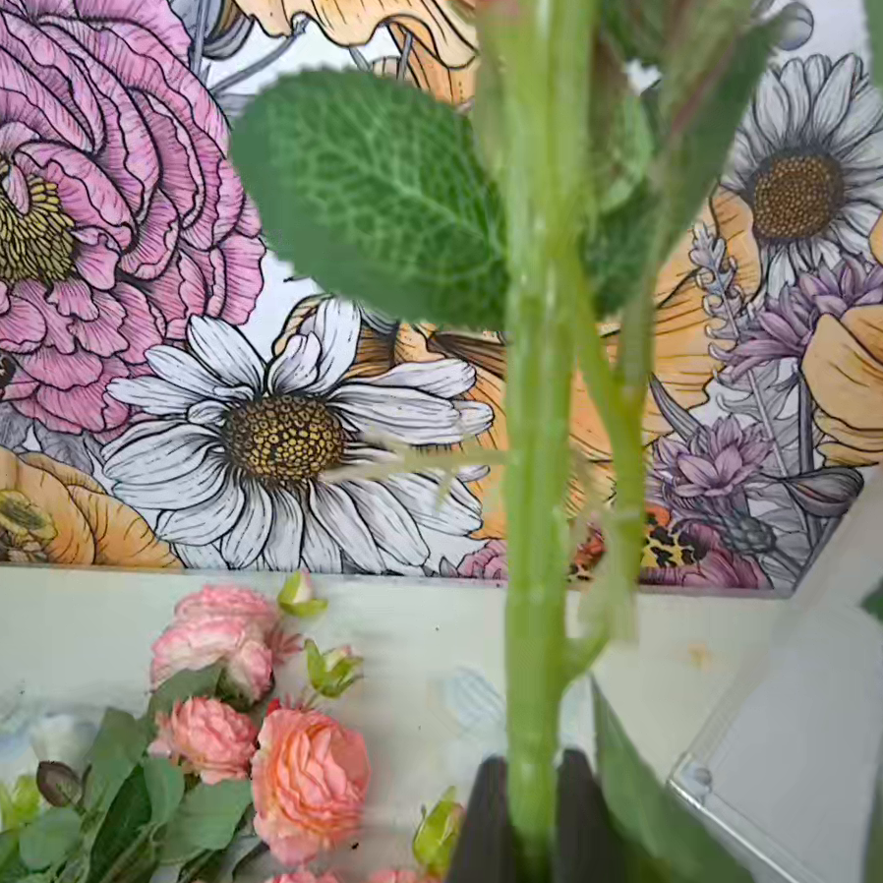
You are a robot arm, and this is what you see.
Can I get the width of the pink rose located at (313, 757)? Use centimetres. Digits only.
6.2
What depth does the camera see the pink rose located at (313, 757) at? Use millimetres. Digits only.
371
